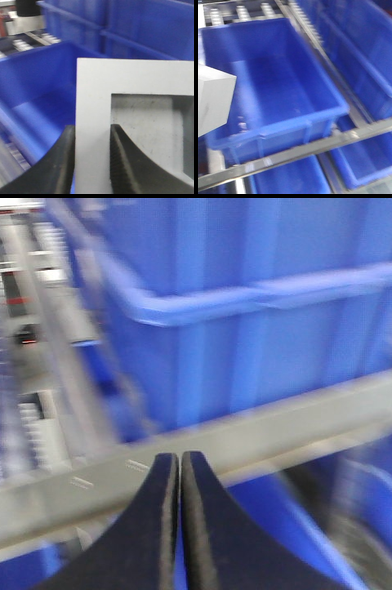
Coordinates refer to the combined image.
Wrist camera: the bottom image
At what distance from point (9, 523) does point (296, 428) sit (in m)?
0.359

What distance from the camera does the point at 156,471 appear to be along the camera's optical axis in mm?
102

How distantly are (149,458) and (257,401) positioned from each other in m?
0.219

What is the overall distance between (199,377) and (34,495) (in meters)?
0.210

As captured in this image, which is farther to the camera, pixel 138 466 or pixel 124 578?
pixel 138 466

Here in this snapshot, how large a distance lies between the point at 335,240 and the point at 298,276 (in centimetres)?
5.8

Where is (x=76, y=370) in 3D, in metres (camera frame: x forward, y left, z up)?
(0.555, 0.166, 0.032)

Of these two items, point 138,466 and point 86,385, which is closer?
point 138,466

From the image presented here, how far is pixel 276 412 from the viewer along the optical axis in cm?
50.9

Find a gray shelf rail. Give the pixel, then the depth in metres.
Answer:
(259,432), 0.510 metres

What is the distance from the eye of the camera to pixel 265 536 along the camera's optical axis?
7.6 centimetres

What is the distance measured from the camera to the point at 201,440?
1.535 ft

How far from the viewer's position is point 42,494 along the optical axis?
16.34 inches

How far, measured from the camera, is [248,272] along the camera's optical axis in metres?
0.408

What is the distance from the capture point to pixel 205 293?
15.72 inches

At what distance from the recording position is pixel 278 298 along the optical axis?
1.359 feet

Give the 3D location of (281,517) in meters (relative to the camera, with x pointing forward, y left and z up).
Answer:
(0.863, -0.177, -0.258)
